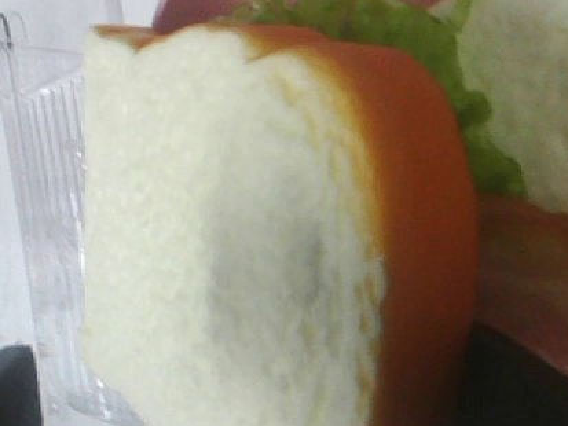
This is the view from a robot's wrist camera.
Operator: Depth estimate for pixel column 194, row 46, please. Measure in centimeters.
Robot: 13.3 centimeters
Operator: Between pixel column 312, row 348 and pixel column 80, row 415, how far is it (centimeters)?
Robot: 20.1 centimeters
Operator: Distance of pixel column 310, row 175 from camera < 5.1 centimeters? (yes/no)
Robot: No
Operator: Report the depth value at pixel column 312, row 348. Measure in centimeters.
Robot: 11.2 centimeters
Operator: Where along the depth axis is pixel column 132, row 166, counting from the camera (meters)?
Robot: 0.152 meters
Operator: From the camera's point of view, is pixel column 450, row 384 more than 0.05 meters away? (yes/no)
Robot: Yes
